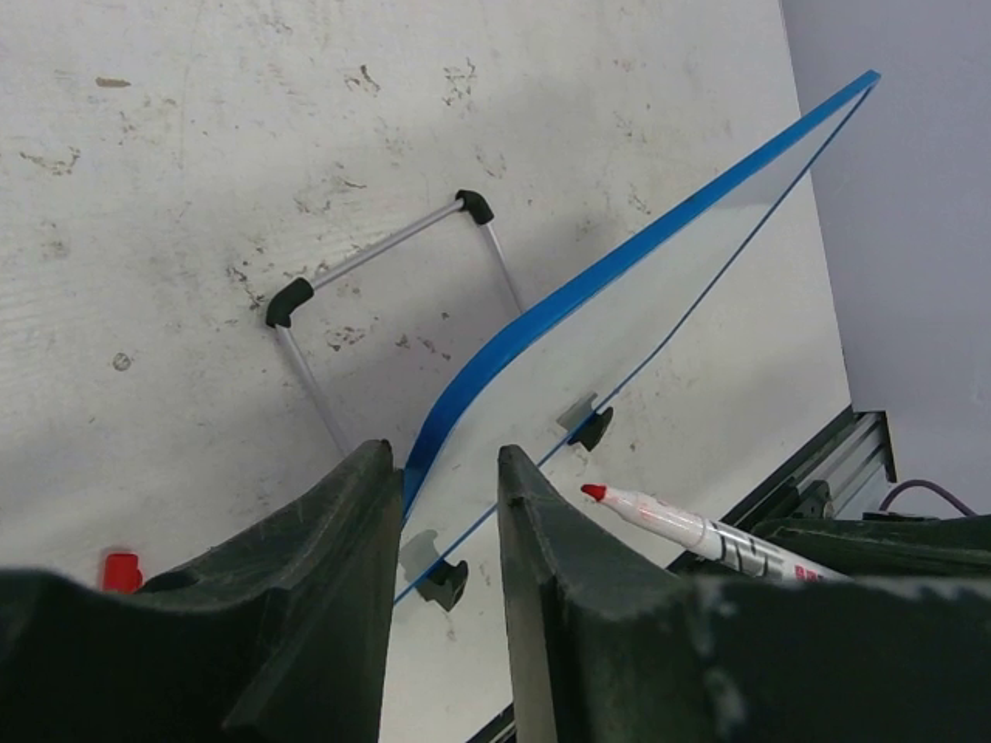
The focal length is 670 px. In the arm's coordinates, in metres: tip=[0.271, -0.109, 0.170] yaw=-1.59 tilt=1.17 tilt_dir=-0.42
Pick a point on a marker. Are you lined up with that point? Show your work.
Marker: pixel (714, 540)
Where the gripper would land, going straight down: (441, 456)
Offset right in the picture ~ 0.067 m
Offset up in the picture ~ -0.021 m
Picture right, in the arm's axes = (cos(yaw), sin(yaw)) = (cos(-1.59), sin(-1.59)) = (-0.019, -1.000)
Picture up, in the arm's axes = (-sin(yaw), cos(yaw)) = (1.000, -0.019)
Move = offset right * picture right + offset up * picture up = 0.067 * (-0.019, -1.000) + (-0.021) * (1.000, -0.019) = (-0.022, -0.067) m
New position = tip + move = (0.271, -0.109) + (-0.022, -0.067) = (0.249, -0.176) m
Distance to move = sqrt((-0.022)**2 + (-0.067)**2) = 0.071 m
Lined up (within 0.02 m)? 0.071 >= 0.02, so no
